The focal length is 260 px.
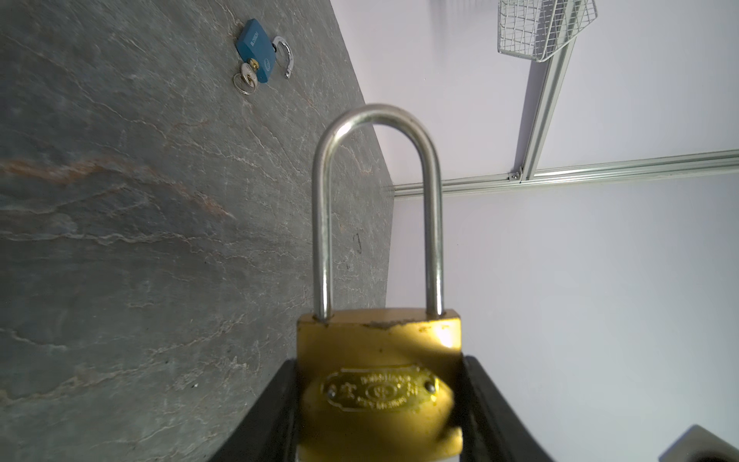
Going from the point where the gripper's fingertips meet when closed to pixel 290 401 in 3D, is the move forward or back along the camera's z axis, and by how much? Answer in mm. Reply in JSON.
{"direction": "back", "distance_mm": 17}

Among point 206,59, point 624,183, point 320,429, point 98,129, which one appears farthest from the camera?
point 624,183

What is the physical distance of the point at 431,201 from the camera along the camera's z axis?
90mm

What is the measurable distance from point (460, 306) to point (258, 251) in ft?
1.849

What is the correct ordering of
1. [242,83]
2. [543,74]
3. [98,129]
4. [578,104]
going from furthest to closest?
1. [578,104]
2. [543,74]
3. [242,83]
4. [98,129]

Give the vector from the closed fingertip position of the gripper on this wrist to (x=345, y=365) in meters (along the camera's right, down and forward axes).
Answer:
(-0.008, -0.010, -0.013)

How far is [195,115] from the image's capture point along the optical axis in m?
0.196

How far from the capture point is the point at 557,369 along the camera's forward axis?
22.23 inches

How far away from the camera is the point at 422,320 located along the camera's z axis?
87 millimetres

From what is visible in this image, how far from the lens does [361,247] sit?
0.517 m

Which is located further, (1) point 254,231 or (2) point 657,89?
(2) point 657,89

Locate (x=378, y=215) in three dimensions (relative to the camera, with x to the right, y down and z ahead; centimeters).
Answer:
(1.2, -2.8, 64.9)

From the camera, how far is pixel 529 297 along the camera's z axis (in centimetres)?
63.9

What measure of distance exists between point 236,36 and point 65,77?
0.145 m

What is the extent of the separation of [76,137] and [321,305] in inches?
6.25

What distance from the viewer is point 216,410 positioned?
0.657ft

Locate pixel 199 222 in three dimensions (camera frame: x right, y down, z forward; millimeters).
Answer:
(-131, -3, 195)

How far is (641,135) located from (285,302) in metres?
0.855

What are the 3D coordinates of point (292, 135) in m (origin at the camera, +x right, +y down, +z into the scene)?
(-0.098, -0.104, 0.314)

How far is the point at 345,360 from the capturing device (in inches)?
3.21

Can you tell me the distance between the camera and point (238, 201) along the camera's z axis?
9.09 inches

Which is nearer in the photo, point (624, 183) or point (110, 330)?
point (110, 330)

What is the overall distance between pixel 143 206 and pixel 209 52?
13.0 cm

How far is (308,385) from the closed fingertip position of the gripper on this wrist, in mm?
24

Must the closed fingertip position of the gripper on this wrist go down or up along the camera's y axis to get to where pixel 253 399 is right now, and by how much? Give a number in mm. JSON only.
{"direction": "down", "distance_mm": 95}

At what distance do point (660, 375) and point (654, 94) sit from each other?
1.750ft

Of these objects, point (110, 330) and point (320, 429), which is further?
point (110, 330)
